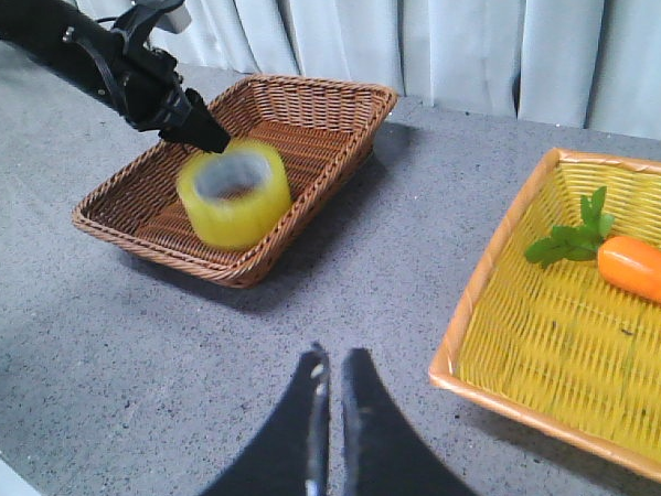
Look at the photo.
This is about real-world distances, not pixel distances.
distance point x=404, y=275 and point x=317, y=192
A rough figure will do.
117 mm.
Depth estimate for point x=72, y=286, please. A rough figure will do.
586 mm.
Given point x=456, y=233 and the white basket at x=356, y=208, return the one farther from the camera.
No white basket in view.
